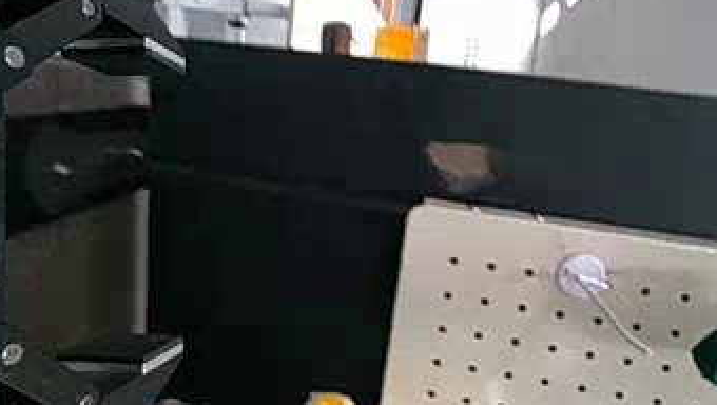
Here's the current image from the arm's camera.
From where the picture was taken, the open state near (142, 201) is about 460 mm away.
The surface at (551, 64) is at a depth of 4392 mm.
Seen from the camera, the surface at (574, 22) lies at a depth of 3995 mm.
Of the two, the surface at (268, 370) and the surface at (661, 351), the one nearest the camera is the surface at (661, 351).
The distance from the camera to the surface at (279, 264) is 432 mm.
